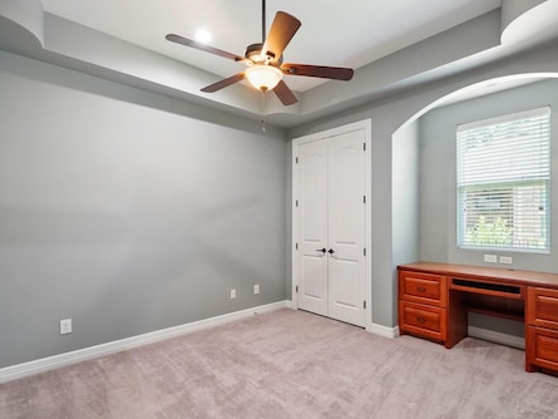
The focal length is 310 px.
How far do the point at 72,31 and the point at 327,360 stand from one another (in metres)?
3.69

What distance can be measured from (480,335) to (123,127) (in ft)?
14.6

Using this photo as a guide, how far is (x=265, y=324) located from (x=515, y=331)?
2818 millimetres

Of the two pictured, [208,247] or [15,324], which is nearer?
[15,324]

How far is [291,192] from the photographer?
15.5 feet

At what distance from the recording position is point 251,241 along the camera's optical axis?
436cm

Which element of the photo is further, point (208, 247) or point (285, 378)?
point (208, 247)

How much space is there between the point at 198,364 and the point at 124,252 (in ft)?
4.55

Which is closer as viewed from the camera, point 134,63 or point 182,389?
point 182,389

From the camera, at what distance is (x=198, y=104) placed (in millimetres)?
3934

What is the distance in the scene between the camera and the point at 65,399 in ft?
7.95

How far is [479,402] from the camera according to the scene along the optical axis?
2019 millimetres

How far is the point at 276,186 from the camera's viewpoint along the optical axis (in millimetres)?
4698

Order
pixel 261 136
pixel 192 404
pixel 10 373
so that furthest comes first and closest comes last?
pixel 261 136
pixel 10 373
pixel 192 404

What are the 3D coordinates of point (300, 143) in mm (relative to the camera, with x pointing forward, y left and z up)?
(4580, -355, 969)

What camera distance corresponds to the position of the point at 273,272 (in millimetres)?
4596

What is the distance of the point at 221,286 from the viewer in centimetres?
402

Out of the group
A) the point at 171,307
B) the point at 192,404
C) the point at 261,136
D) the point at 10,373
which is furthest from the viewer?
the point at 261,136

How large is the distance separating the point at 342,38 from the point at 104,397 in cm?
363

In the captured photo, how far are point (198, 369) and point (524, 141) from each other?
3.92 metres

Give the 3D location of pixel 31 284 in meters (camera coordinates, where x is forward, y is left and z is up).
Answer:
(2.90, 2.10, -0.66)

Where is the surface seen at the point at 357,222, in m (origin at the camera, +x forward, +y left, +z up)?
(3.73, -1.01, -0.17)

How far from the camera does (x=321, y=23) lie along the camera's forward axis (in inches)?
107
